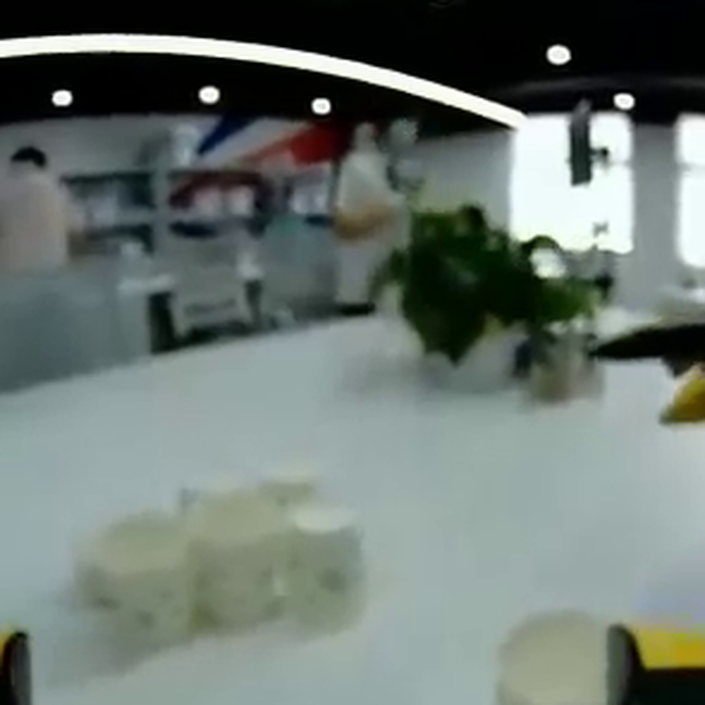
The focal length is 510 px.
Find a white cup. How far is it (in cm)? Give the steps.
Position in the image: (326, 572)
Edge pixels: (287, 566), (362, 566)
Span in the image = 362 - 287 = 75 px
Actual span ≈ 5.4 cm
Depth = focal length · actual span / span in the image = 510 · 5.4 / 75 = 36.7 cm
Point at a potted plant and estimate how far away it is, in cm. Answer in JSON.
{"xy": [483, 314], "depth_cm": 76.7}
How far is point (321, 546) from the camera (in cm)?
33.8
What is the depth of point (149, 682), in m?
0.306
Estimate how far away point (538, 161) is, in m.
5.008
